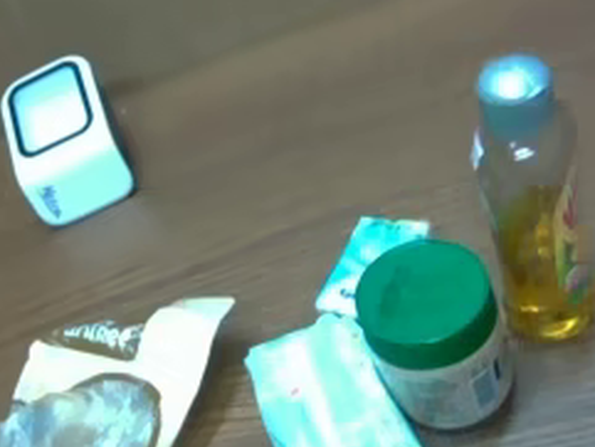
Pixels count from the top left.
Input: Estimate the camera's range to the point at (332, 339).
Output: about 46.8 centimetres
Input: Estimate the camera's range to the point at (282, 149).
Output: about 65.5 centimetres
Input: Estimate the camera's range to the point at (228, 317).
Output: about 54.6 centimetres
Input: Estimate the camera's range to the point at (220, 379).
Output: about 51.2 centimetres
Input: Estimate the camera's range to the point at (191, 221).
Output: about 63.0 centimetres
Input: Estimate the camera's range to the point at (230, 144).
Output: about 68.1 centimetres
